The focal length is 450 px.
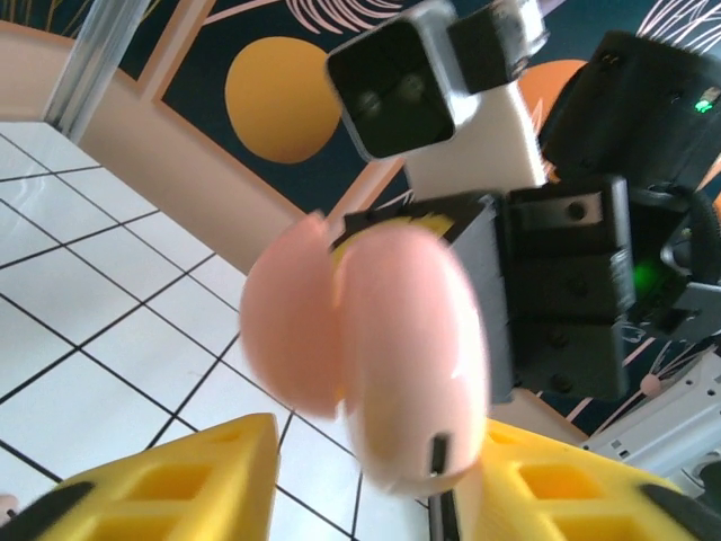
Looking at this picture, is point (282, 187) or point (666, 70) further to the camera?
point (282, 187)

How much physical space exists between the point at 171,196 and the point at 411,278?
72.2 centimetres

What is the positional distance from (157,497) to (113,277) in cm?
46.9

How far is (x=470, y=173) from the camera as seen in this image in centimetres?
16.1

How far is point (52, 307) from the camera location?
393 mm

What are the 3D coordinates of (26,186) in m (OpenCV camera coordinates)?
(-0.370, -0.096, 0.492)

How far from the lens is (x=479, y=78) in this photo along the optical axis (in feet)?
0.466

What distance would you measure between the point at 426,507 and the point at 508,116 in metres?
0.494

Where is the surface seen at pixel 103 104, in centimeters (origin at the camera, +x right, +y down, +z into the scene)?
(-39.3, -26.0, 68.0)

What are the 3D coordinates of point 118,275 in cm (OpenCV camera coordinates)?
(-26.0, 0.3, 48.1)

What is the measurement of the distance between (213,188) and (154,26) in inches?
9.51

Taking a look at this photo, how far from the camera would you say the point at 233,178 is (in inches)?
27.33

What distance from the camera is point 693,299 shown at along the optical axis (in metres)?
0.205

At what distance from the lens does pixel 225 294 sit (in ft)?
1.928

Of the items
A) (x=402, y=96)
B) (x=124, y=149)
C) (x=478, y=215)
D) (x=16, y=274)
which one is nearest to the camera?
(x=478, y=215)

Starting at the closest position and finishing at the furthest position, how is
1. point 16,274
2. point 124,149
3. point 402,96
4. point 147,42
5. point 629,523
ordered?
point 629,523 → point 402,96 → point 16,274 → point 147,42 → point 124,149

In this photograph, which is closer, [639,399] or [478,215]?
[478,215]

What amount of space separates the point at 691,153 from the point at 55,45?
73.1cm

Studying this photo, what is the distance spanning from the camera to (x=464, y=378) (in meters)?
0.066

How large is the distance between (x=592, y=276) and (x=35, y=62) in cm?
72.6

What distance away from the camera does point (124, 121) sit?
68.4 cm

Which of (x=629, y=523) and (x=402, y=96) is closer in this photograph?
(x=629, y=523)

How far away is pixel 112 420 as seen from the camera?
0.348 m
